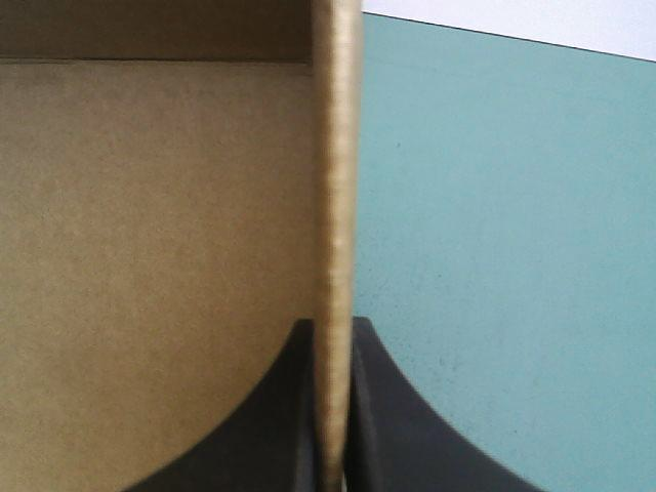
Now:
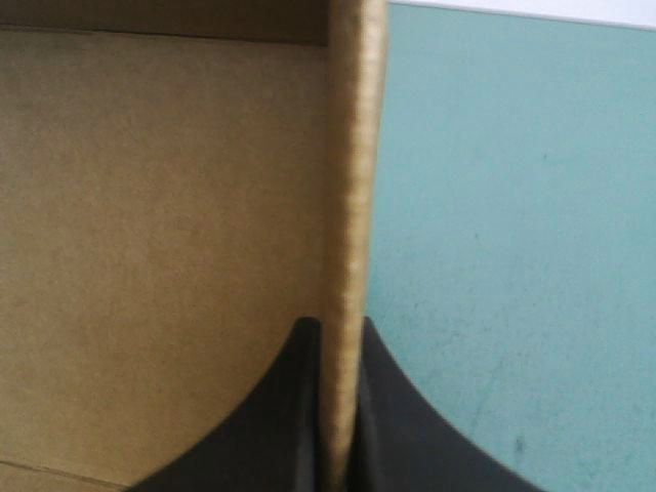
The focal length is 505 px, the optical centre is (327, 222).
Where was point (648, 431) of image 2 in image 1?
[437, 372]
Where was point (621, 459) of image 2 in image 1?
hidden
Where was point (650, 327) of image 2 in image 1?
[450, 287]
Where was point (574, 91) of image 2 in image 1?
[417, 92]
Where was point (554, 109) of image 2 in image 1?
[398, 106]
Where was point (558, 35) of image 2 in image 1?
[411, 44]
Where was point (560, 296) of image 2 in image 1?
[380, 260]
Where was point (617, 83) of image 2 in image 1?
[454, 86]
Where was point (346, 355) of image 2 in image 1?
moved
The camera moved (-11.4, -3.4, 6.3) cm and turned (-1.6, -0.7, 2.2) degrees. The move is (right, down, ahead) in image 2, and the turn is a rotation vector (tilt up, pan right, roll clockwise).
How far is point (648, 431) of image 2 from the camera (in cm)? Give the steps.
Match in image 1: (437, 372)
Lens distortion: small
Corrected for the turn = (437, 372) rotated by (1.6, 0.7, -2.2) degrees = (448, 353)
Disparity in x = 448 - 648 = -200 px
Pixels from centre = 448 - 327 = 121 px
Depth = (focal length * move right - pixels from centre * move ahead) / disparity = (505 * (-11.4) - 121 * 6.3) / (-200) = (-5757 - 762.3) / (-200) = -6519.3 / (-200) = 32.6 cm
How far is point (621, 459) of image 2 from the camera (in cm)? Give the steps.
Match in image 1: hidden, so can't triangulate
Depth ~ 32.6 cm
